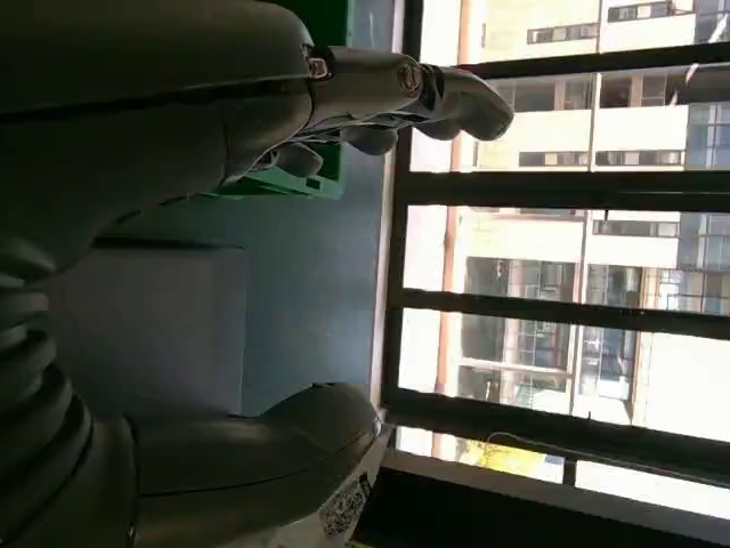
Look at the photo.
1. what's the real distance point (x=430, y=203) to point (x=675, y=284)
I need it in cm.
Somewhere around 98.6cm.
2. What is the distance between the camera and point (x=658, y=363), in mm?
Estimated at 1771mm.
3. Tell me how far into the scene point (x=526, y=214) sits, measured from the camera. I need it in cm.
It's about 195.1cm away.
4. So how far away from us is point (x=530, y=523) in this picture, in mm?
About 271mm.
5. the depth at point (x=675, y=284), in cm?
About 173.7cm from the camera.
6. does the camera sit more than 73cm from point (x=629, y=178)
yes
